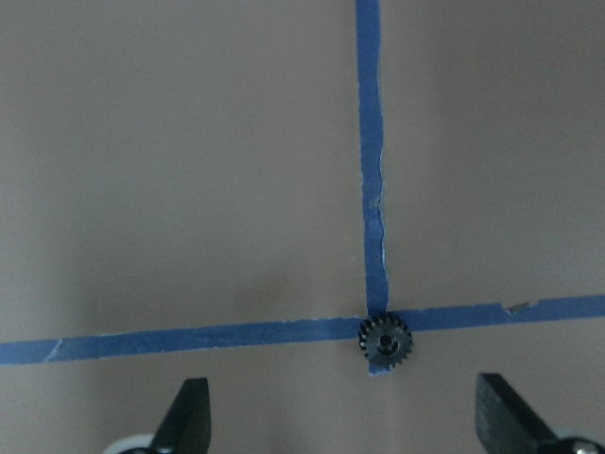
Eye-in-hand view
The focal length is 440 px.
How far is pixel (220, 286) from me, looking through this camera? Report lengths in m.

About 0.181 metres from the camera.

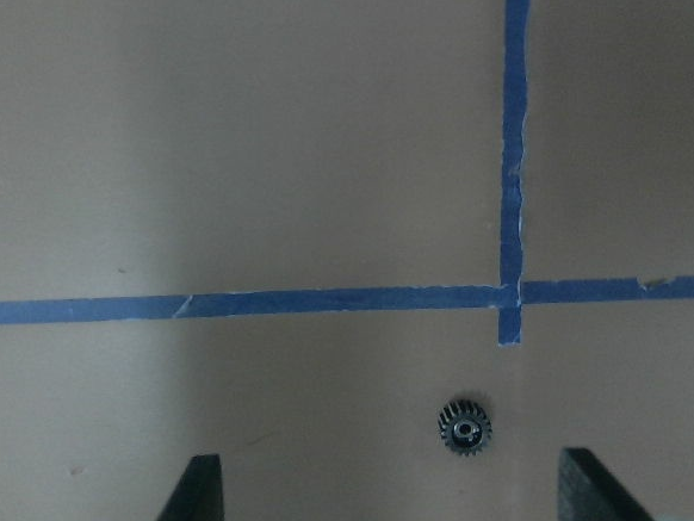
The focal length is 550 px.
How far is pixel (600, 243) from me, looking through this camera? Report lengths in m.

About 0.231 metres from the camera.

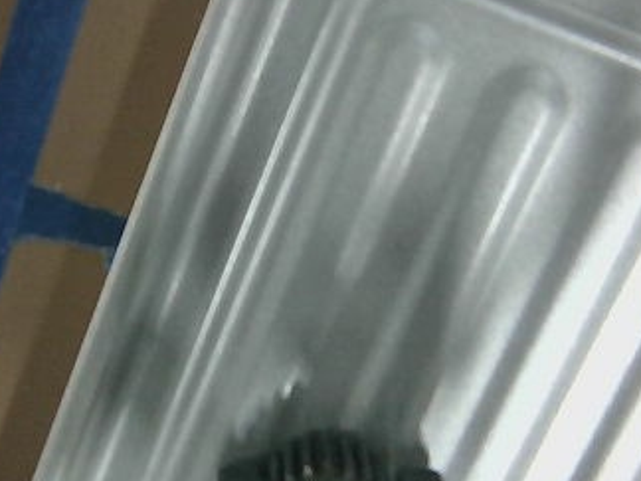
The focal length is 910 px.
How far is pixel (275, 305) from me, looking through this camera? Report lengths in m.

About 0.146 metres from the camera.

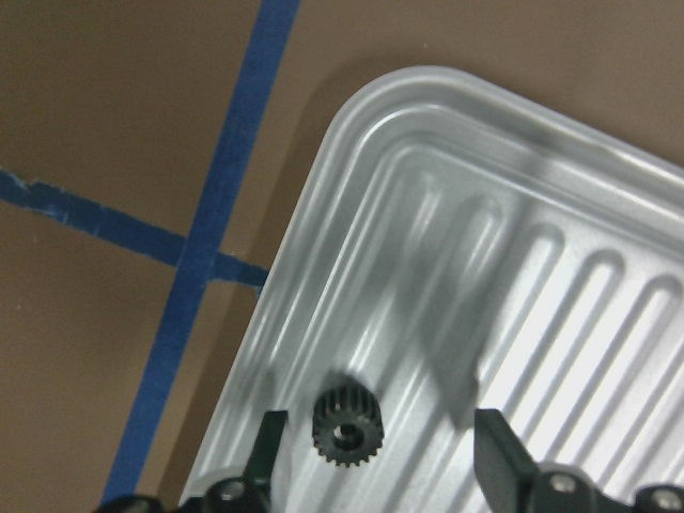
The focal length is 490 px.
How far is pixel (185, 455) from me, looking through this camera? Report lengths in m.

About 0.161 metres from the camera.

